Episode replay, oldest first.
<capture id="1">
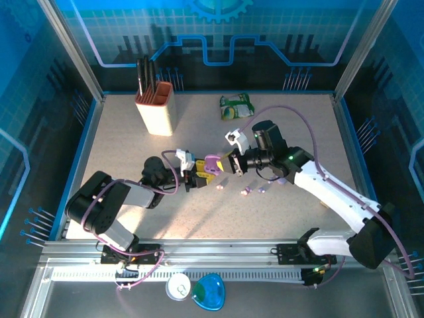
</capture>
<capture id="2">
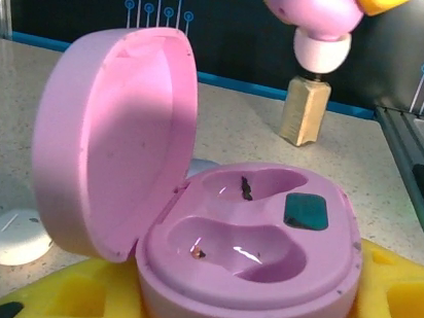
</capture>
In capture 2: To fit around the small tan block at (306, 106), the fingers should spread 5.2 cm.
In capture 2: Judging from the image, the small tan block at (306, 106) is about 8.9 cm long.
